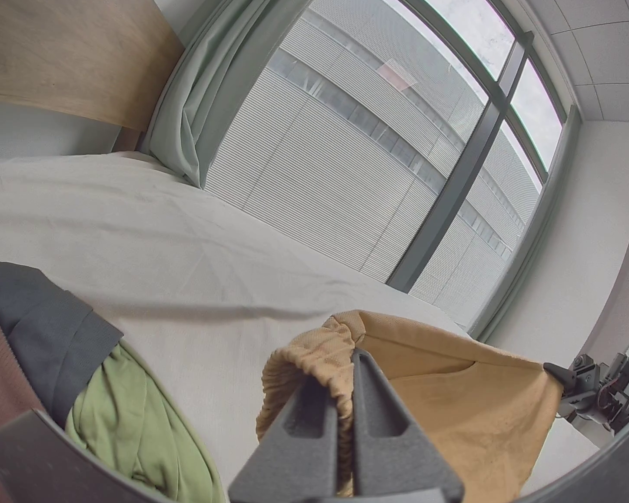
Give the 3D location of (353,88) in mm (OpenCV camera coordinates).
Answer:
(186, -836, 976)

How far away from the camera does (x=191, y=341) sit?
24.9 cm

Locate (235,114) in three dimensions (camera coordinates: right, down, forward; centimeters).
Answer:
(-33.9, -55.9, 81.6)

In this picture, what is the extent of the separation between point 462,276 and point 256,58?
184.3 cm

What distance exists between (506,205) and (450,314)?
0.999 meters

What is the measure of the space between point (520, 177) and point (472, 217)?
27.77 inches

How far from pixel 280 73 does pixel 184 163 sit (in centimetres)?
60.7

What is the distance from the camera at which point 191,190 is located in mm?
799

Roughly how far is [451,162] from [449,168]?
4.7 centimetres

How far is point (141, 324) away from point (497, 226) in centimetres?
204.8

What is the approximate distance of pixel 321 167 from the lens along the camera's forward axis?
108.7 centimetres

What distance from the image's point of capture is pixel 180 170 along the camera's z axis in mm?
803

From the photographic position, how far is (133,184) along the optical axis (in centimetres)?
50.7

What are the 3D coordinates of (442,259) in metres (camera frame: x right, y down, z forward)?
(0.863, 0.068, 1.388)

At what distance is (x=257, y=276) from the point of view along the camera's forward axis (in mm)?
506

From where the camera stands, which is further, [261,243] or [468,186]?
[468,186]

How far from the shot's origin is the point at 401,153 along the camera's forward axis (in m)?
1.164

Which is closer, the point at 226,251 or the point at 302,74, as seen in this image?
the point at 226,251

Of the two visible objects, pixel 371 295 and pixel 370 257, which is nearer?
pixel 371 295

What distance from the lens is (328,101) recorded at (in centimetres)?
97.5

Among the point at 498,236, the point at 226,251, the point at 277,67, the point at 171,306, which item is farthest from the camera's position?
the point at 498,236

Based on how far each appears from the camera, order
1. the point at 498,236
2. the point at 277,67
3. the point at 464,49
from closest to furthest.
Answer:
the point at 277,67
the point at 464,49
the point at 498,236

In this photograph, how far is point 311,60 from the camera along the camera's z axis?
881 mm
